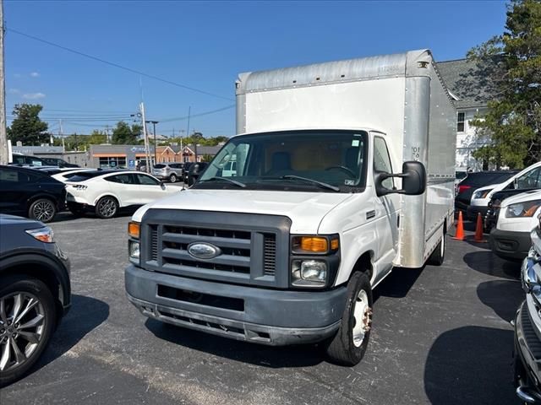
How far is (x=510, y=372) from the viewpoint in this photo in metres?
3.62

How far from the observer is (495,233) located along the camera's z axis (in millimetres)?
6543

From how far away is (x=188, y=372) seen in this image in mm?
3590

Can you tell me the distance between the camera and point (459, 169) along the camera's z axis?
22.0 metres

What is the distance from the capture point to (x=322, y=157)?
14.5 feet

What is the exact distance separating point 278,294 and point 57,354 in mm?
2240

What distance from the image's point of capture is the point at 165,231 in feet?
11.6

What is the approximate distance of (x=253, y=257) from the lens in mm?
3148

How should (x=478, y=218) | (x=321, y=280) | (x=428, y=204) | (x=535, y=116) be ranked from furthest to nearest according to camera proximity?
1. (x=535, y=116)
2. (x=478, y=218)
3. (x=428, y=204)
4. (x=321, y=280)

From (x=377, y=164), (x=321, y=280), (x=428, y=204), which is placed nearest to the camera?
(x=321, y=280)

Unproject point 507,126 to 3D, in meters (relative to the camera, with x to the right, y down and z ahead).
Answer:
(11.87, -3.79, 21.66)

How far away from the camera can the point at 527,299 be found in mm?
2740

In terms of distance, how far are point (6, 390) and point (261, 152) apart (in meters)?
3.12

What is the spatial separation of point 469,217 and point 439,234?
6.04 m

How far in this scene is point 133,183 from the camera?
14391 millimetres

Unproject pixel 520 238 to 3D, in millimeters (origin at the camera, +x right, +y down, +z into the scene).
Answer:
(3558, 512, 6164)

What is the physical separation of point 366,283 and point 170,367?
5.99ft

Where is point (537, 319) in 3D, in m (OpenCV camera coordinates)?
(1.51, 0.66, 2.46)

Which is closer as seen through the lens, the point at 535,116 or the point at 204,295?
the point at 204,295

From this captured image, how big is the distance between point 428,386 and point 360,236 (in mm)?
1283

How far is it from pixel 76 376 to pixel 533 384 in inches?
127

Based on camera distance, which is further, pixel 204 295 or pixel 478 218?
pixel 478 218

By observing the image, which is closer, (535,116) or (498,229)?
(498,229)
